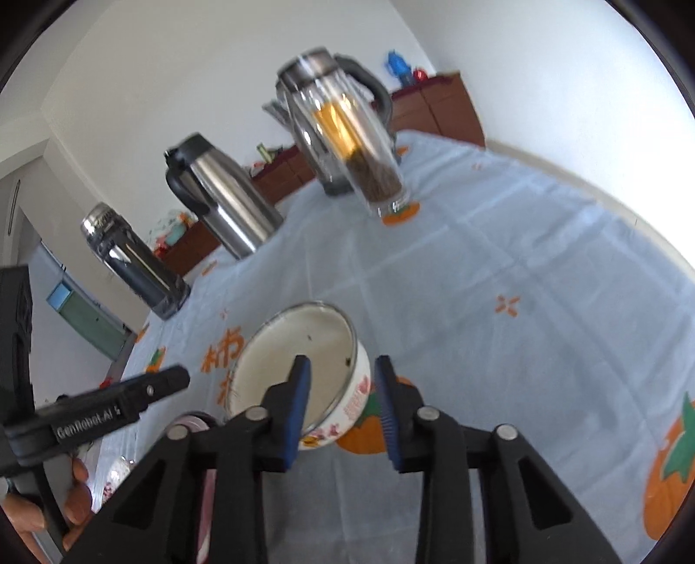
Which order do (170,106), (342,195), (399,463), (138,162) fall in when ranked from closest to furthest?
1. (399,463)
2. (342,195)
3. (170,106)
4. (138,162)

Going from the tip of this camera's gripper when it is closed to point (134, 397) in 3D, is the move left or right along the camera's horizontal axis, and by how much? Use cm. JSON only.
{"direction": "left", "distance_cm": 11.4}

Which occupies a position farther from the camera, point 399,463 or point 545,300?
point 545,300

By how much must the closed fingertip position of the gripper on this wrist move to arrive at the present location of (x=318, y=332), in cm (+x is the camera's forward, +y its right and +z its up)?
(7.6, -1.8, 0.9)

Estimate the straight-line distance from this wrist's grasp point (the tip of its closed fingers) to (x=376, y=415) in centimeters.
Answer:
5.4

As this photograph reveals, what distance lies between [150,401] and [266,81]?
2.553 m

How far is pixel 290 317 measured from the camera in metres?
0.202

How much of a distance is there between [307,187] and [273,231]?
0.586ft

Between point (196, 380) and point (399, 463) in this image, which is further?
point (196, 380)

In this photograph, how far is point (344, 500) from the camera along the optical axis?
12.6cm

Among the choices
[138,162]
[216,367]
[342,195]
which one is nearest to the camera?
[216,367]

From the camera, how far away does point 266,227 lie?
18.77 inches

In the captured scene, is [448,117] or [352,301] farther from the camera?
[448,117]

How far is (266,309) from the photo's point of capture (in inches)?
12.43

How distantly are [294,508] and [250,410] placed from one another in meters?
0.119

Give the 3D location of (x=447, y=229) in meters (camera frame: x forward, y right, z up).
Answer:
(0.240, 0.105, 0.066)

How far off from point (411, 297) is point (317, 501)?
16.7 cm

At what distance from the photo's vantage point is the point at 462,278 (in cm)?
19.3

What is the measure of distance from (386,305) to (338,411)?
0.110 meters

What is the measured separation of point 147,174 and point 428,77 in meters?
2.829

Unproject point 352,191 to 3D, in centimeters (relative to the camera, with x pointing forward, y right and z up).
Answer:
(42.1, 2.0, 17.5)

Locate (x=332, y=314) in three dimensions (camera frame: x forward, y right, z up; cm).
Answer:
(17.7, -0.5, -1.2)

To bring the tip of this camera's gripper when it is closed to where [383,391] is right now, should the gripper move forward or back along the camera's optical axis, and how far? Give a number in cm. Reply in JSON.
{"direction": "back", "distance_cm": 3.8}

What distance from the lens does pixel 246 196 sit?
17.38 inches

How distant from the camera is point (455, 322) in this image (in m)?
0.173

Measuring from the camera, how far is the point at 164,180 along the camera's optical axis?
2.102 meters

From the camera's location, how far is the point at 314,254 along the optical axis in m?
0.342
